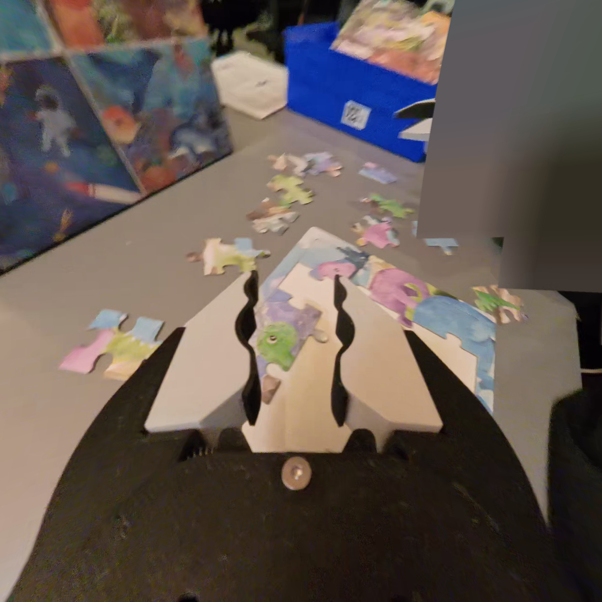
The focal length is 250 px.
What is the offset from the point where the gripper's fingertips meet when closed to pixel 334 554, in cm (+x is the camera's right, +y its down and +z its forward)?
(0.5, 5.5, -11.2)

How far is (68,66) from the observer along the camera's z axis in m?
0.191

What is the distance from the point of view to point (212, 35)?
7.554 feet

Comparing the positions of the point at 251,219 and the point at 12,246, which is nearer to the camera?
the point at 12,246

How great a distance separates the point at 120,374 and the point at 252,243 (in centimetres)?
15.8

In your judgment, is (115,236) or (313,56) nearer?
(115,236)

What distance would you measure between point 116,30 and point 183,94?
0.068 m

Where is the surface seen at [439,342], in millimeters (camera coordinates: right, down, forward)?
(127, 38, 231)

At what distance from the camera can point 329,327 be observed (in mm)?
218

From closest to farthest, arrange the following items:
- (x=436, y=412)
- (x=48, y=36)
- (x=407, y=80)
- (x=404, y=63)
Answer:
(x=436, y=412), (x=48, y=36), (x=407, y=80), (x=404, y=63)

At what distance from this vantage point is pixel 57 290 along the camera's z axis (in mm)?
193

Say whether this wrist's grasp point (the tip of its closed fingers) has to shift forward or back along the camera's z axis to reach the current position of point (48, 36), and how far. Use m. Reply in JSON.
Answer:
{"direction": "forward", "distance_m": 0.026}

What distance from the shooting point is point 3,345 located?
0.165 metres

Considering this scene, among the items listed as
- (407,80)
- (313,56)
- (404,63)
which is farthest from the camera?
(404,63)

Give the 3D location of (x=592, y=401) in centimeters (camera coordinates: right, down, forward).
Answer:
(24.4, 8.4, 21.1)

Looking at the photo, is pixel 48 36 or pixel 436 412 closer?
pixel 436 412

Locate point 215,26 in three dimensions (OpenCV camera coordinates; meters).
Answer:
(-0.632, -2.040, 1.877)

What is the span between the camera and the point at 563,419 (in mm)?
205

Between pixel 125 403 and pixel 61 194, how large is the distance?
0.235m

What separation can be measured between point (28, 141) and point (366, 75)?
42.4 centimetres

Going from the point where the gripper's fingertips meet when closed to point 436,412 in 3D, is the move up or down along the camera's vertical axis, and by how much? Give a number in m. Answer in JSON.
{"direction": "down", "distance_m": 0.043}

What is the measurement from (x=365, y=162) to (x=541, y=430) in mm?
396

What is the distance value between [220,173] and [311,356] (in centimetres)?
26.1

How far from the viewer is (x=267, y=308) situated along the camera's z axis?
0.218 metres

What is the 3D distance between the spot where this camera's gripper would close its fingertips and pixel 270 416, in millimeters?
96

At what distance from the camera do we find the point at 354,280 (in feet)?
0.839

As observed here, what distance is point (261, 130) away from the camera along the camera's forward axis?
40.6 centimetres
